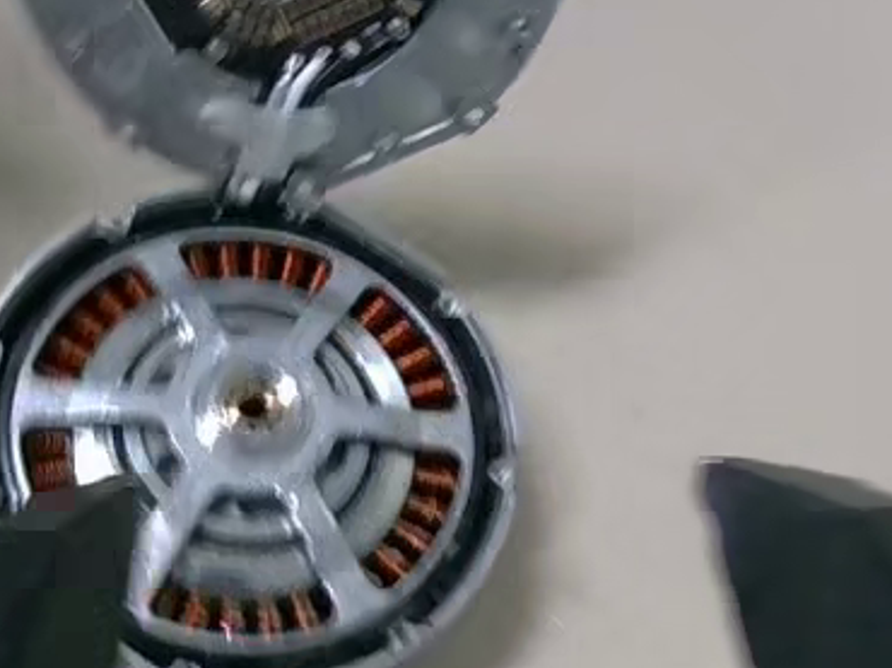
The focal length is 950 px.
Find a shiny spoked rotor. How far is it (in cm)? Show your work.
Location: (307, 408)
Opposite edges: (66, 243), (433, 632)
Span in pixels = √((433 - 66)² + (632 - 243)²) = 535 px
Real span ≈ 8.5 cm
Depth = focal length · real span / span in pixels = 950 · 8.5 / 535 = 15.1 cm
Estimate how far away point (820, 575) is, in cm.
8.2
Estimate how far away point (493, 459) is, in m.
0.154
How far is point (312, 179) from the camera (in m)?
0.153
